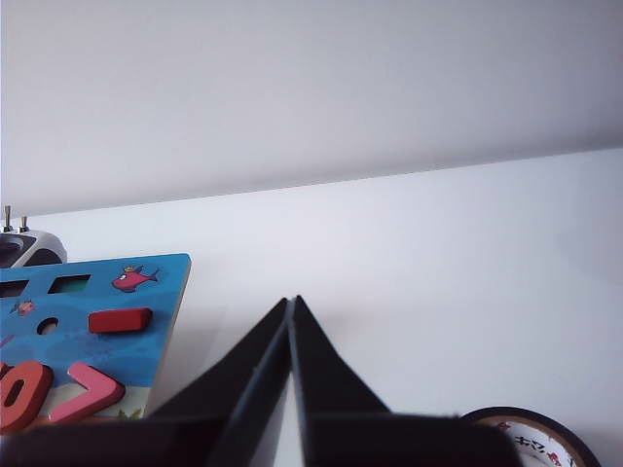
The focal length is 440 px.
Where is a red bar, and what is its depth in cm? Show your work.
Pixel: (120, 319)
Endpoints: (119, 308), (121, 332)
Apparent size = √((121 - 119)² + (332 - 308)²) = 24 px
Physical size ≈ 1.3 cm
Depth = focal length × physical size / apparent size = 440 × 1.3 / 24 = 23.8 cm
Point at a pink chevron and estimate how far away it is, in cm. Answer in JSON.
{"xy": [105, 390], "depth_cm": 21.5}
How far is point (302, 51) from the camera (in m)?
0.481
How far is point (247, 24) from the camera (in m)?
0.470
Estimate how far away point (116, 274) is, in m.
0.282
